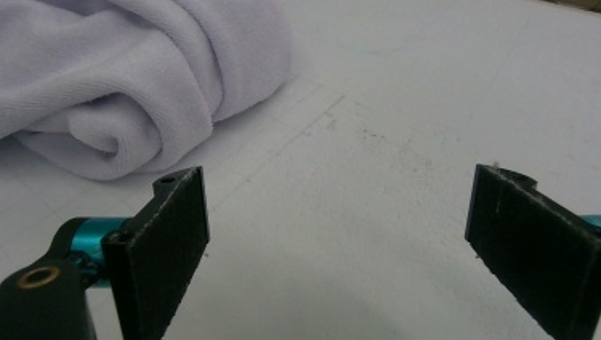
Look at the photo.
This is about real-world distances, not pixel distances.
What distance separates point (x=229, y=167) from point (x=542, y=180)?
0.165 m

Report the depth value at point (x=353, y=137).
0.204 m

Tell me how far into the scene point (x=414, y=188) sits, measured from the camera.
0.176 m

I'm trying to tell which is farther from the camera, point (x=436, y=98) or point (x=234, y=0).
point (x=436, y=98)

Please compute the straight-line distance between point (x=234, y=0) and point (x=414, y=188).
0.132 m

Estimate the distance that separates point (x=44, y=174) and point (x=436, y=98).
0.236 m

